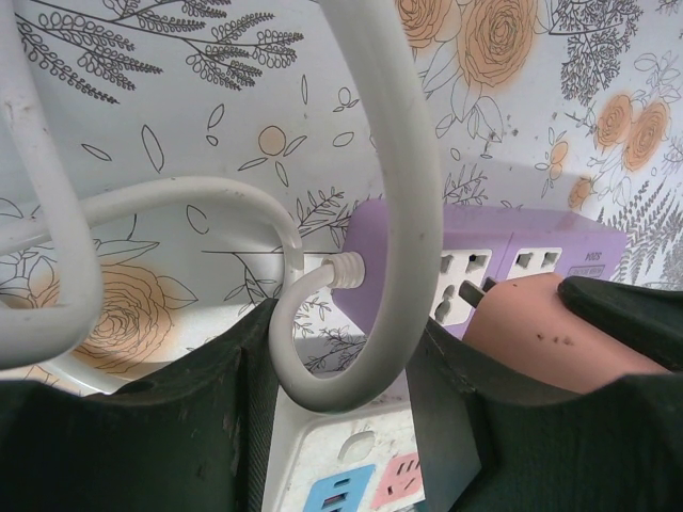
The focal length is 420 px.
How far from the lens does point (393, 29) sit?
0.062 meters

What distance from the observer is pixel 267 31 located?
0.382 feet

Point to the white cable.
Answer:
[400, 128]

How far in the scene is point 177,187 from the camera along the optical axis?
0.122 m

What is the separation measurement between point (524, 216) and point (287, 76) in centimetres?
12.8

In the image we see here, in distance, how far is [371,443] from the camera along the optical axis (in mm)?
178

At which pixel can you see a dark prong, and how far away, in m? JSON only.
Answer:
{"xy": [470, 291], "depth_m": 0.147}

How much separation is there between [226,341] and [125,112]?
0.213ft

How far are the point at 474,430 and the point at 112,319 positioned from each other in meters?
0.113

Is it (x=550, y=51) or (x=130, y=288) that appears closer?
(x=130, y=288)

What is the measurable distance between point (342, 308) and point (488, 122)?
9.9 centimetres

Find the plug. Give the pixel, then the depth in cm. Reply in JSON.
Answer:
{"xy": [534, 332], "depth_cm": 10.3}

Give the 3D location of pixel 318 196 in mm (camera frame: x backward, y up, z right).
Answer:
(-148, 21, -7)

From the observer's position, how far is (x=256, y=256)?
14.6 centimetres

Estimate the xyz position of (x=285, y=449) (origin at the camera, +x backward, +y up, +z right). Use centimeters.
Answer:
(-16.0, -7.4, -2.0)

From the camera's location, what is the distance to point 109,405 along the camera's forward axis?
44 millimetres

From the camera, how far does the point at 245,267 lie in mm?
146

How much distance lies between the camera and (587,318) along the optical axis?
4.07 inches

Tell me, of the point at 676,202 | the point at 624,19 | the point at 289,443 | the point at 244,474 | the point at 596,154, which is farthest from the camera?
the point at 676,202

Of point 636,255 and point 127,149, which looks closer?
point 127,149
